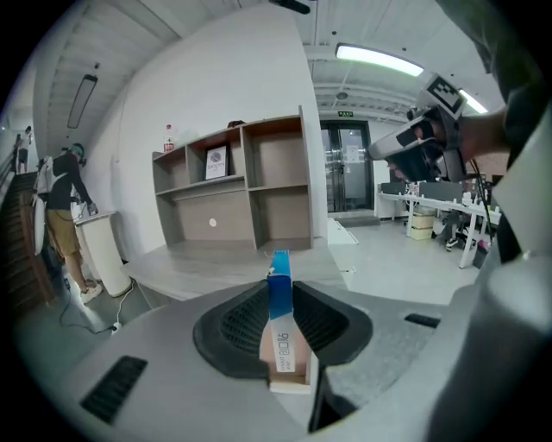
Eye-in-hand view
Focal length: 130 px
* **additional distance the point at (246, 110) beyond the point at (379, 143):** 407 mm.
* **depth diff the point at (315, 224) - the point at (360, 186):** -2232 mm.
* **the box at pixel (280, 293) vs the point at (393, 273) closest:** The box at pixel (280, 293).
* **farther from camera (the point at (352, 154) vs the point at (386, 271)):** The point at (352, 154).
